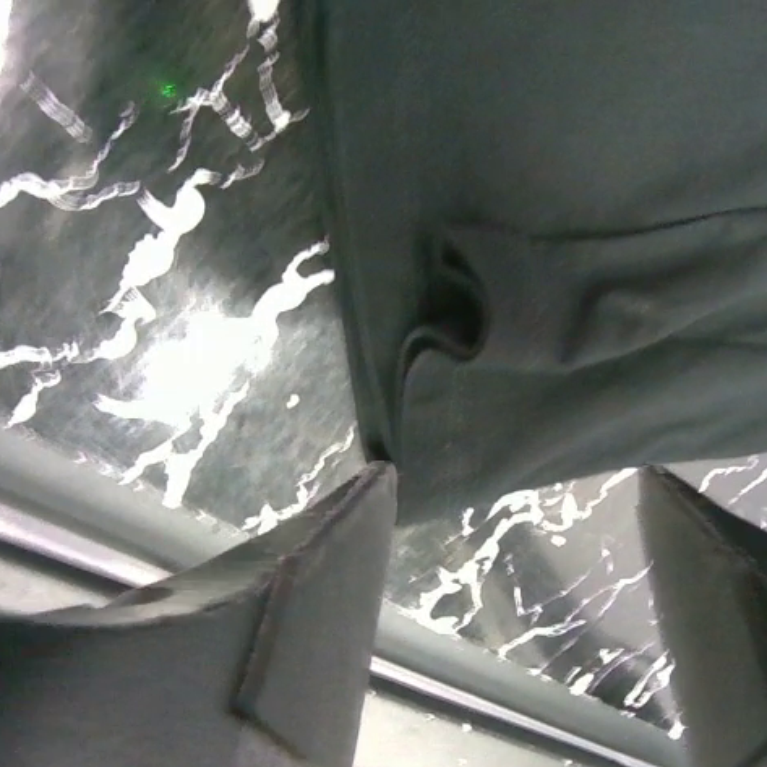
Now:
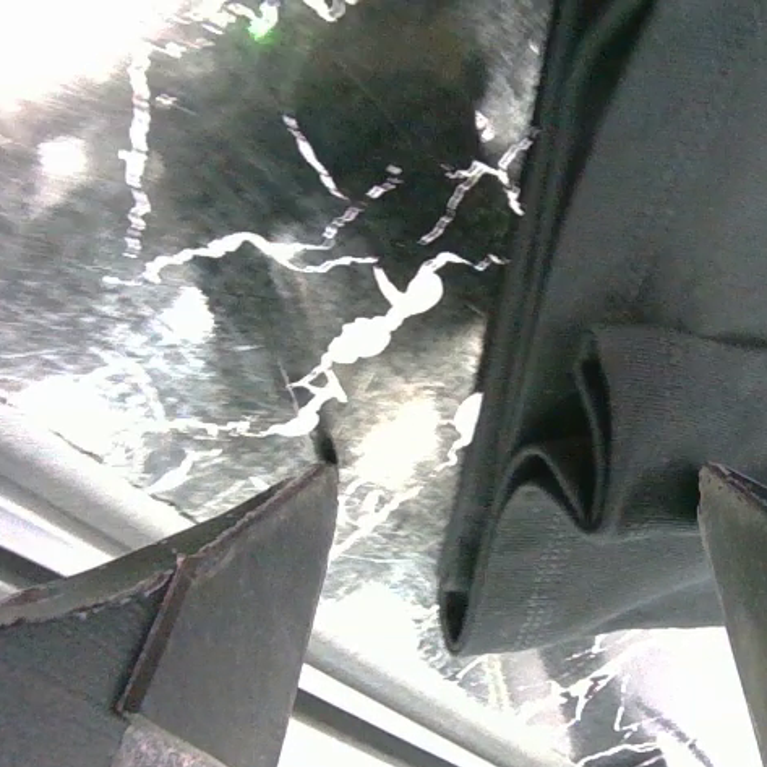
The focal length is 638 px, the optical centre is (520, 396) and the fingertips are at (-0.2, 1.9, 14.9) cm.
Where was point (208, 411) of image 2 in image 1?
[36, 345]
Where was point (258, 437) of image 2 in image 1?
[86, 362]
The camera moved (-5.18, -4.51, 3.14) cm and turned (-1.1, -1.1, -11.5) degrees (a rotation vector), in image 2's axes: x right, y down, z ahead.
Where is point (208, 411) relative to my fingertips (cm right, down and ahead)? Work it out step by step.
In image 1: (36, 345)
Lens distortion: small
Corrected for the turn = (36, 345) rotated by (1.1, 1.1, 11.5) degrees = (74, 240)
Shift in y = 240 - 411 = -171 px
Pixels from centre = 240 - 396 = -156 px
Depth = (focal length * move down - pixels from centre * move ahead) / shift = (638 * (-4.51) - (-156) * 3.14) / (-171) = (-2877.38 - (-489.84)) / (-171) = -2387.54 / (-171) = 14.0 cm
Right of the camera = (x - centre x) * depth / focal length = (208 - 520) * 14.0 / 638 = -6.8 cm
Down from the camera = (y - centre y) * depth / focal length = (411 - 396) * 14.0 / 638 = 0.3 cm
From the fingertips = (right, down, depth) - fingertips = (-6.8, 0.3, 14.0) - (-0.2, 1.9, 14.9) = (-6.6, -1.6, -0.9) cm
Is that point where the fingertips would close? no
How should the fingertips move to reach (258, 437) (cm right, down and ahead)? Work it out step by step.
In image 1: (86, 362)
Lens distortion: small
Corrected for the turn = (86, 362) rotated by (1.1, 1.1, 11.5) degrees = (119, 266)
Shift in y = 266 - 437 = -171 px
Pixels from centre = 266 - 396 = -130 px
Depth = (focal length * move down - pixels from centre * move ahead) / shift = (638 * (-4.51) - (-130) * 3.14) / (-171) = (-2877.38 - (-408.2)) / (-171) = -2469.18 / (-171) = 14.4 cm
Right of the camera = (x - centre x) * depth / focal length = (258 - 520) * 14.4 / 638 = -5.9 cm
Down from the camera = (y - centre y) * depth / focal length = (437 - 396) * 14.4 / 638 = 0.9 cm
From the fingertips = (right, down, depth) - fingertips = (-5.9, 0.9, 14.4) - (-0.2, 1.9, 14.9) = (-5.7, -1.0, -0.5) cm
Is that point where the fingertips would close? no
